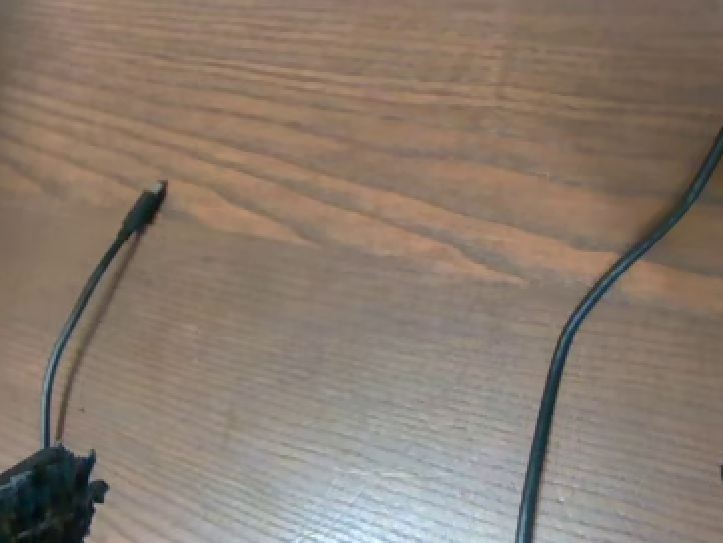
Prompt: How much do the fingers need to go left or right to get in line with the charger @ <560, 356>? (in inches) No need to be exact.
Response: Right by 3 in.

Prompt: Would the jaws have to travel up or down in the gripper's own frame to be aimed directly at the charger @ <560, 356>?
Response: Down.

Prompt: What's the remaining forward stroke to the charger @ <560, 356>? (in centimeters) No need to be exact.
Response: Around 15 cm.

